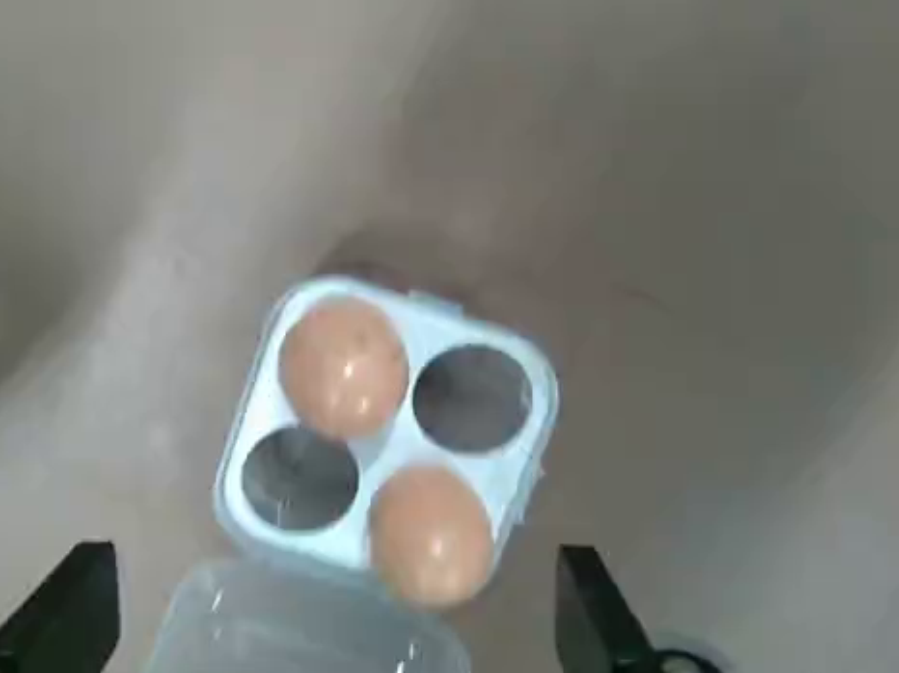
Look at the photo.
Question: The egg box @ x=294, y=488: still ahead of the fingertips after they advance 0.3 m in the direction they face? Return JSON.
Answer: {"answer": false}

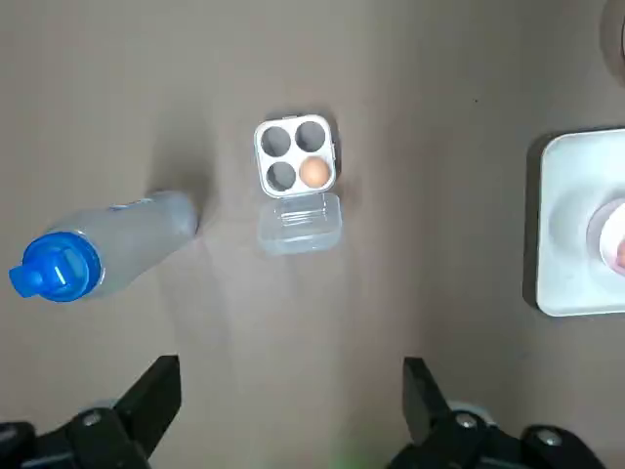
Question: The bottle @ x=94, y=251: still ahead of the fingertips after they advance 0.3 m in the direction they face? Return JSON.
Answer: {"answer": false}

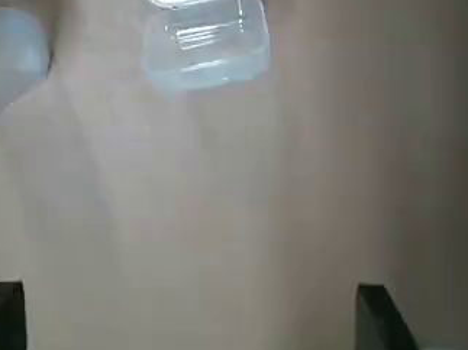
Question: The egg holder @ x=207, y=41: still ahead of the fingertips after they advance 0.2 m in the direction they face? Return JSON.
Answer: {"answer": true}

